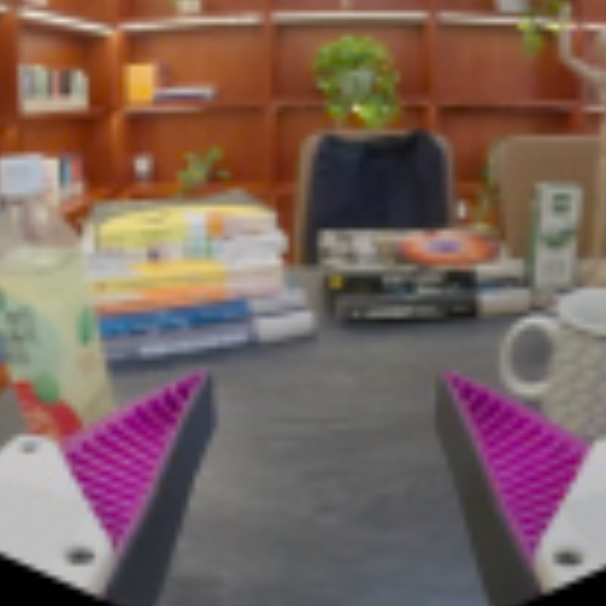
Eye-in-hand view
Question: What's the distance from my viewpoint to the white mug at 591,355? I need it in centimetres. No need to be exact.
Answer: ~30 centimetres.

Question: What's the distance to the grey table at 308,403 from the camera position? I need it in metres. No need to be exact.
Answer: ~0.43 metres.

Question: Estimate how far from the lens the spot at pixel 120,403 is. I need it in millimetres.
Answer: ~413 millimetres.

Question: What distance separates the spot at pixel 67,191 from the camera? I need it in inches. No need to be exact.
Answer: ~92 inches.

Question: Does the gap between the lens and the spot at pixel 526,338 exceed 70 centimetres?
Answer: No.

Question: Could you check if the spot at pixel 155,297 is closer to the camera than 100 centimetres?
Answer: Yes.

